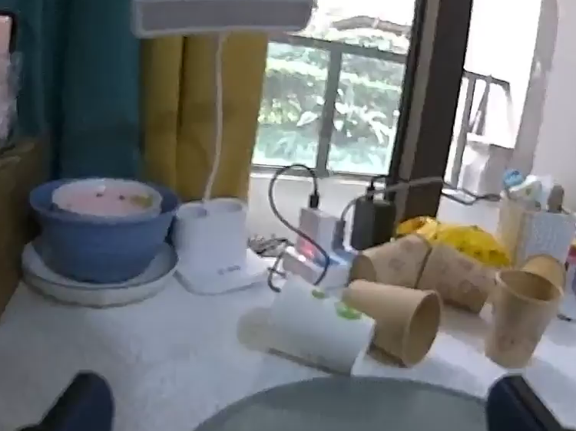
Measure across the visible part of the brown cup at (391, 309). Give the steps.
Real span ≈ 6.1 cm
Opposite edges: (384, 351), (395, 286)
Apparent span = √((395 - 384)² + (351 - 286)²) = 66 px
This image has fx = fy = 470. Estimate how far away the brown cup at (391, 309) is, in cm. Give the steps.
Depth = focal length · real span / apparent span = 470 · 6.1 / 66 = 43.4 cm
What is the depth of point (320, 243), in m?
0.562
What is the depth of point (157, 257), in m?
0.511
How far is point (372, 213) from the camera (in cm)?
58.3
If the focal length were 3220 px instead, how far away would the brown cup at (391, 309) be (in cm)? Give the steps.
Depth = focal length · real span / apparent span = 3220 · 6.1 / 66 = 297.6 cm
